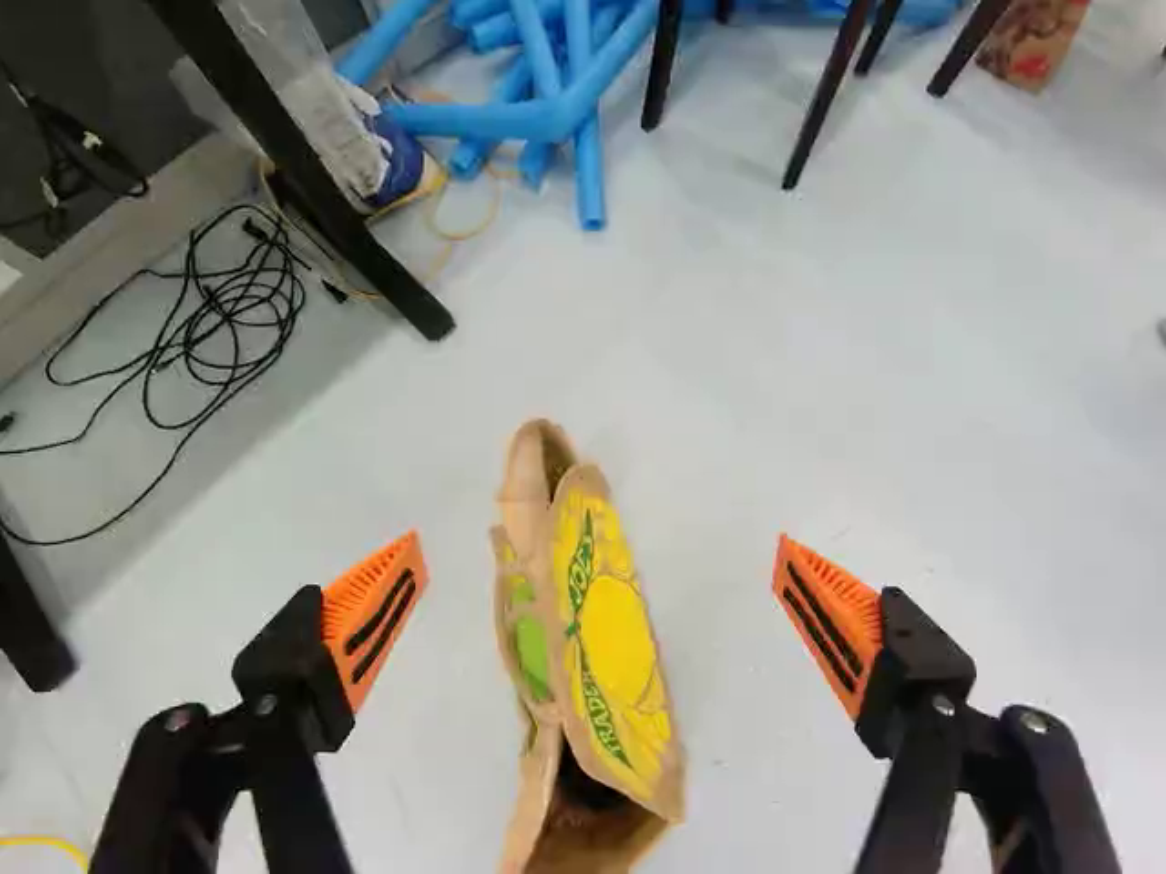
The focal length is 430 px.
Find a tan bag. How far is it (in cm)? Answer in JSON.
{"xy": [616, 727], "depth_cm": 49.8}
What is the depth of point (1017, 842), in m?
0.09
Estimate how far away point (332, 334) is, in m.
0.87
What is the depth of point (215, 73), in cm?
49.3
